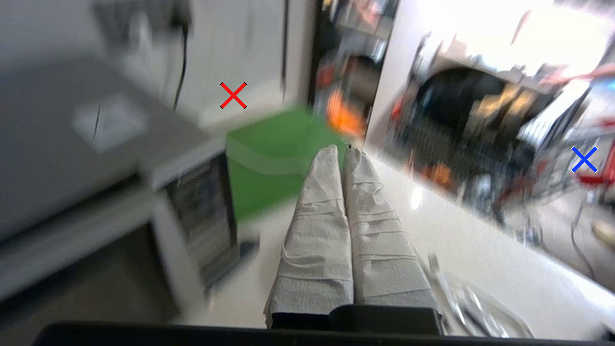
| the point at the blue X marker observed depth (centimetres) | 98.5 |
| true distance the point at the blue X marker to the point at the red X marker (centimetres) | 111.5 |
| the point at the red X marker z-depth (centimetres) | 86.2 |
